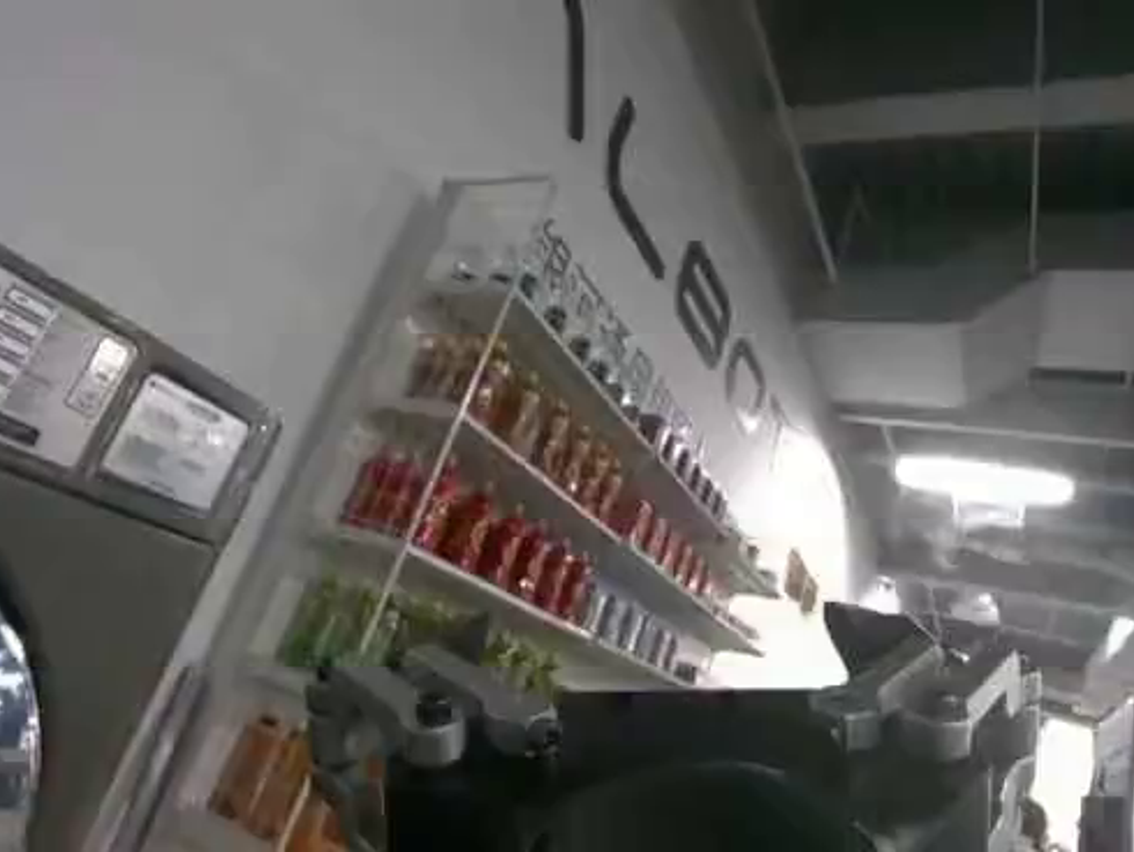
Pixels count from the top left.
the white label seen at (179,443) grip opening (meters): 0.097
